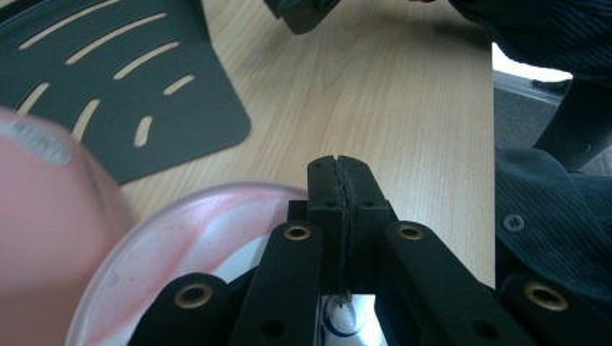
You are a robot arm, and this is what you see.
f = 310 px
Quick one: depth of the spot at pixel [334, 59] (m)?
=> Roughly 0.253 m
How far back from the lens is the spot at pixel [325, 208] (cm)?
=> Roughly 8.0 cm
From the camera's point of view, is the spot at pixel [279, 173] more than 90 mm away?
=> Yes
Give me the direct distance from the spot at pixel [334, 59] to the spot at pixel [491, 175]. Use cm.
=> Roughly 14.5 cm
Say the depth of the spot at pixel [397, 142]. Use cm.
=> Roughly 21.6 cm
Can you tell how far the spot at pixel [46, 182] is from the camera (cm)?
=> Roughly 9.4 cm
